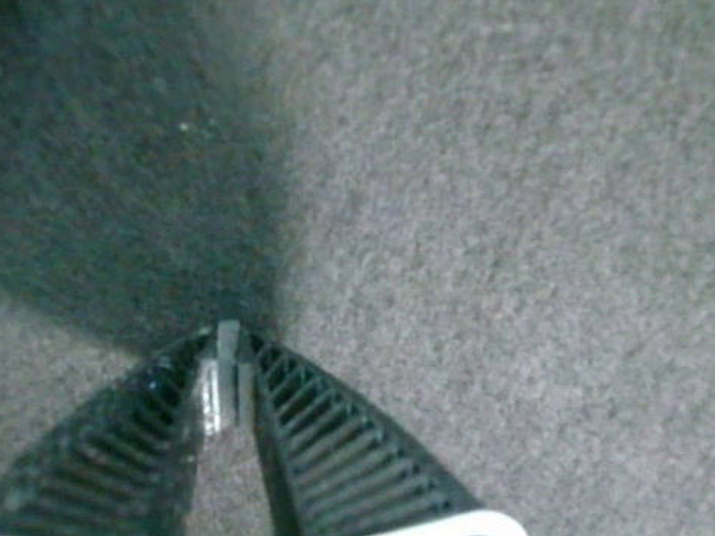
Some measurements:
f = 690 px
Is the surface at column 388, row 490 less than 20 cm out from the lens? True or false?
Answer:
true
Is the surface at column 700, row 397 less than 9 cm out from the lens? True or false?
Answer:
false
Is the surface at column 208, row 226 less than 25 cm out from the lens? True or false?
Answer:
true
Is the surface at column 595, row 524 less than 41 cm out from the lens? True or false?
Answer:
true
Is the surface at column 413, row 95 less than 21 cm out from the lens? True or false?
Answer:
true
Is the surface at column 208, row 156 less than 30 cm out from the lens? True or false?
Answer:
true
